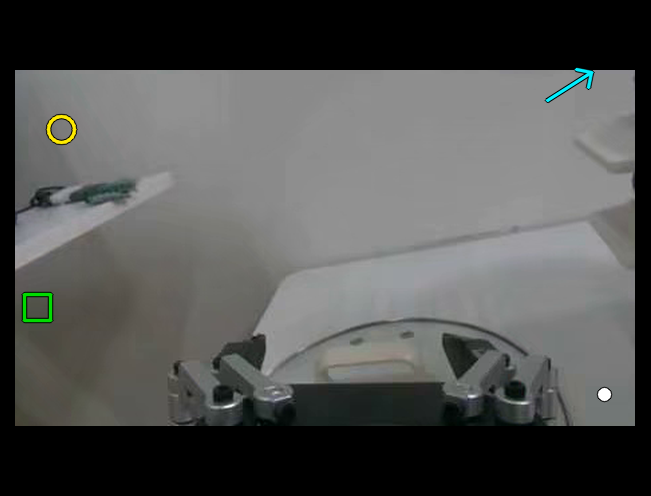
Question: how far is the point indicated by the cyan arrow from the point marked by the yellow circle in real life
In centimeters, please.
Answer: 78.4 centimeters

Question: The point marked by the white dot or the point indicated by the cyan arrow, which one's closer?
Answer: The point marked by the white dot is closest.

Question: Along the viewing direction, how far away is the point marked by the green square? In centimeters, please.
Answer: It's 87.3 centimeters away.

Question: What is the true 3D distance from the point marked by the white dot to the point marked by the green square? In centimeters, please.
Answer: Best guess: 95.1 centimeters.

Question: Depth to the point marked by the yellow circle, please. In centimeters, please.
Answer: That's 71.7 centimeters.

